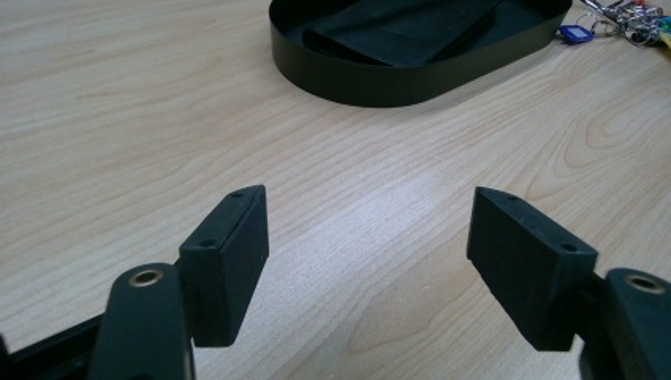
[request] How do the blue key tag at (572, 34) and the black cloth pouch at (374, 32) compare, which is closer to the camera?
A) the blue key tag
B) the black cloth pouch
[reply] B
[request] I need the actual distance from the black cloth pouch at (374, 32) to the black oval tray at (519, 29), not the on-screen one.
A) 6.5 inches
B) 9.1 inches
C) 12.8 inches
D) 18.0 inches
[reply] A
